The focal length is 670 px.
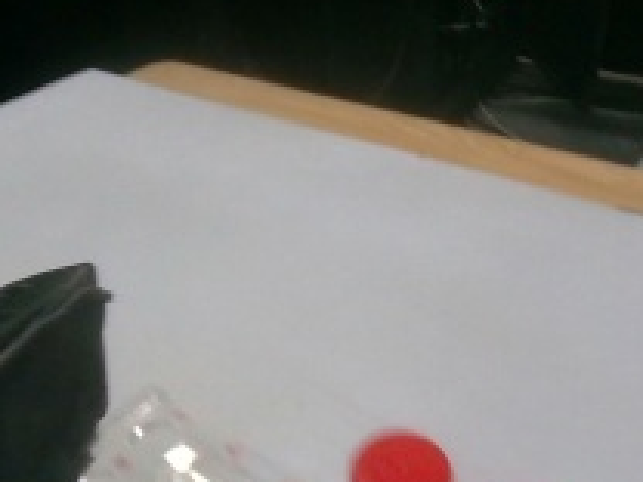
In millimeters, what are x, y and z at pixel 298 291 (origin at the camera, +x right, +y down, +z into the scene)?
(-13, 29, 387)

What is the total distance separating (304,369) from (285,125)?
29.0cm

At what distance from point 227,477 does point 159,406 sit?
0.04 m

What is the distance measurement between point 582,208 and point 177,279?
264mm

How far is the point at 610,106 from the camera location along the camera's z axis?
199.3 cm

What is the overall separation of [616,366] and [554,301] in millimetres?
54

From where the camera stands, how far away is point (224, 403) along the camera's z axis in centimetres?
32.1

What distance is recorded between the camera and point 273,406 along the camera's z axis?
31.6 cm

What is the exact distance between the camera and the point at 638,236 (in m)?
0.41

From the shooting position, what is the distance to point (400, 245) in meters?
0.42

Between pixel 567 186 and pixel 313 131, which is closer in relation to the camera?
pixel 567 186

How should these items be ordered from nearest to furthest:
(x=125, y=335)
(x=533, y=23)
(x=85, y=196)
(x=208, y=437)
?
1. (x=208, y=437)
2. (x=125, y=335)
3. (x=85, y=196)
4. (x=533, y=23)

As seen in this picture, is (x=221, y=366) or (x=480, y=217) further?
(x=480, y=217)

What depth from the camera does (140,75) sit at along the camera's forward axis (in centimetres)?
74.7

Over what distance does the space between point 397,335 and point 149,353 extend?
130mm

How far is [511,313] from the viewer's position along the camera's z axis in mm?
358

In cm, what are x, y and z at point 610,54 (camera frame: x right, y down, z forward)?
(90.3, -58.4, 207.4)

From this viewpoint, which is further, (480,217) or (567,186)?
(567,186)

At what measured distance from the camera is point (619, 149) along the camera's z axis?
1.78 m

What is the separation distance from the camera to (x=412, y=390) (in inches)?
12.52

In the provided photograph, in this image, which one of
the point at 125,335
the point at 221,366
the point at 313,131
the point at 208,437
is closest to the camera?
the point at 208,437

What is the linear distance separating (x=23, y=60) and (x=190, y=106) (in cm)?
87.3

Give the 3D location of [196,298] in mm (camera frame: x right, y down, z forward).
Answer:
(-71, 33, 388)
